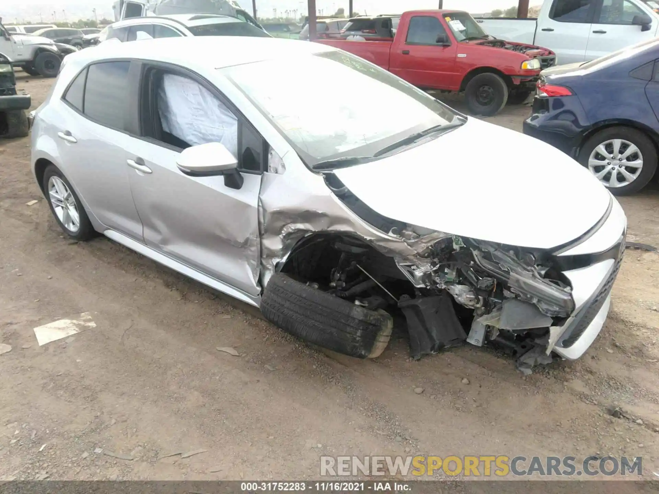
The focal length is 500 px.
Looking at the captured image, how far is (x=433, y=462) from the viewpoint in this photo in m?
2.29

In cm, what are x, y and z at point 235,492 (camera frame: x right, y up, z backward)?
(-41, -108, -219)

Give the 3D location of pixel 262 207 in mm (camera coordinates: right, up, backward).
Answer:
(-364, 215, -2709)

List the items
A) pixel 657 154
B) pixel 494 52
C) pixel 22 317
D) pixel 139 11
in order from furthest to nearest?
pixel 139 11
pixel 494 52
pixel 657 154
pixel 22 317

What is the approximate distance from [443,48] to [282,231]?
7583 mm

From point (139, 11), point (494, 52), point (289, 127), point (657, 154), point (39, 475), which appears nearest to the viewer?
point (39, 475)

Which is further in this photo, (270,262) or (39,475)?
(270,262)

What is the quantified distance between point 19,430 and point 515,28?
10633mm

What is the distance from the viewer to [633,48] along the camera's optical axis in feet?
16.7

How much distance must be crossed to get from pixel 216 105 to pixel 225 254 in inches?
34.9

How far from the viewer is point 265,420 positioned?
2.54 metres

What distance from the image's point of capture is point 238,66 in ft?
10.1

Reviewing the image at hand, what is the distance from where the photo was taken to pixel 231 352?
10.00ft

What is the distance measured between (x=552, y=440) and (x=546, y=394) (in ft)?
1.00

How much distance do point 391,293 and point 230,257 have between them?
1.00 metres

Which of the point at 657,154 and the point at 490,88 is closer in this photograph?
the point at 657,154

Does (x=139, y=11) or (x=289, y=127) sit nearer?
(x=289, y=127)

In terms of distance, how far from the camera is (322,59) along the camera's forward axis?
11.5ft

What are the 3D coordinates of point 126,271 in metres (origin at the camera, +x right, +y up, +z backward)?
(-1.64, -0.20, -4.03)

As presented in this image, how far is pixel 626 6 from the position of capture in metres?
8.48

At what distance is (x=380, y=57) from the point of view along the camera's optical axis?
9.74 meters

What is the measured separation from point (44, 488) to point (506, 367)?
2.37 metres

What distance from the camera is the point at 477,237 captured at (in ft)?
7.47
